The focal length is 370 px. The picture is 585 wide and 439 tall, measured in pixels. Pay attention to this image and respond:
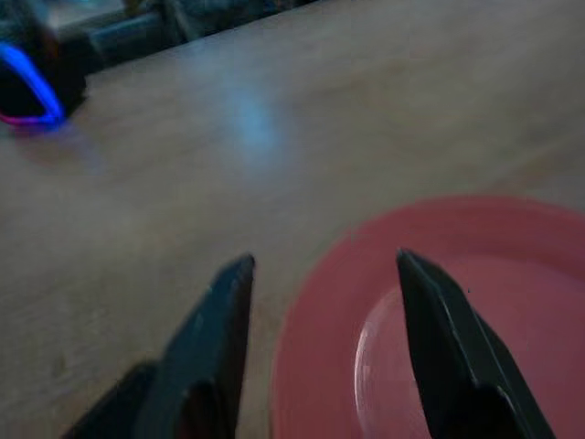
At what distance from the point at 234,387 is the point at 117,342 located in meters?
0.15

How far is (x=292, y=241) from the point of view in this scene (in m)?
0.23

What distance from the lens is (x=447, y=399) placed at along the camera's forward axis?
7.2cm

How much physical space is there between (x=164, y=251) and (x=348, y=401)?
148 mm

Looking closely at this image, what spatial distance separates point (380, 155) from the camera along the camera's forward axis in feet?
0.90

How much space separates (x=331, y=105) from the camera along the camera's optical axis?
1.073 feet

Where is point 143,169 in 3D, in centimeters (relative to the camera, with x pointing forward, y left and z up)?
(30.8, 12.4, 4.0)

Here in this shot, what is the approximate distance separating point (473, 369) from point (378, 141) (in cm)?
23.5

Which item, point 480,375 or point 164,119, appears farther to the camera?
point 164,119

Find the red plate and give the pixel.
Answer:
(526,306)

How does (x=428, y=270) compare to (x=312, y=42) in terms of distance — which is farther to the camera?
(x=312, y=42)

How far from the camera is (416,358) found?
0.298 feet

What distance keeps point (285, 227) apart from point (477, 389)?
0.595 ft

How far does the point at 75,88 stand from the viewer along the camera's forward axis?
41.2 centimetres

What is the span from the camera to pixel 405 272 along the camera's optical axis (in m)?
0.10

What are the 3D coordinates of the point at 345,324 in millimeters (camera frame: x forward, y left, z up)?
(176, -23, -49)

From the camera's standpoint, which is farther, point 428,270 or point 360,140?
point 360,140

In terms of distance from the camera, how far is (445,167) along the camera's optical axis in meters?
0.25
